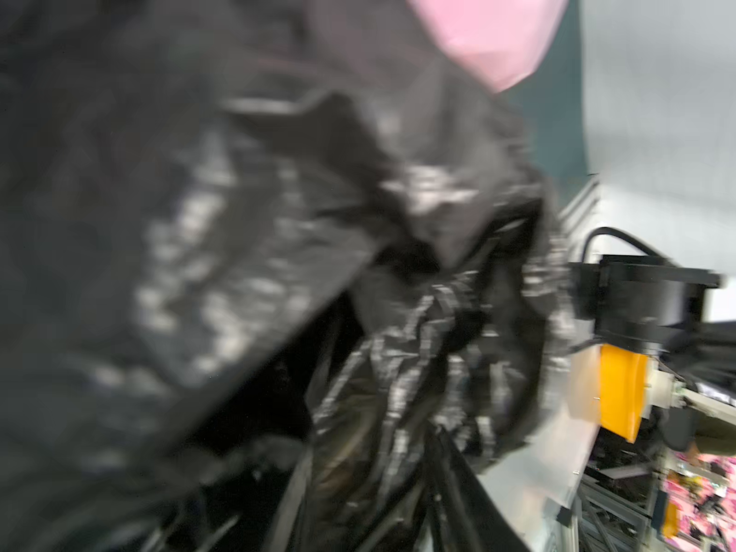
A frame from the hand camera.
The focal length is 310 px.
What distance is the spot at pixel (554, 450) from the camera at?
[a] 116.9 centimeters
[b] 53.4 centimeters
b
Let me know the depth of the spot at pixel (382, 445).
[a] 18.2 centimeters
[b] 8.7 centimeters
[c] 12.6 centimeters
b
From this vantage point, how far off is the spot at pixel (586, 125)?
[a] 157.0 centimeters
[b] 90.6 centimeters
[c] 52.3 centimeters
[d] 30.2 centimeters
c
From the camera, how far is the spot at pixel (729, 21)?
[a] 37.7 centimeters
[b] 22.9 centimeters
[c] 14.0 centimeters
a
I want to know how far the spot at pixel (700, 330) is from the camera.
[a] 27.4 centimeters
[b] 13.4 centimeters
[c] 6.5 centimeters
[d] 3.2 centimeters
a
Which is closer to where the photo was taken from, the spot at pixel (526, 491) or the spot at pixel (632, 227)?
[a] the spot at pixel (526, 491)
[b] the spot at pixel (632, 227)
a
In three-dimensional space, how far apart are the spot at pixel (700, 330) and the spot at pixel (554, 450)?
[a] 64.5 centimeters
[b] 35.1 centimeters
b
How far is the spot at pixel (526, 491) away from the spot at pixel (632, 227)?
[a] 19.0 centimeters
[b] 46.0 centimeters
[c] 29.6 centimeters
b
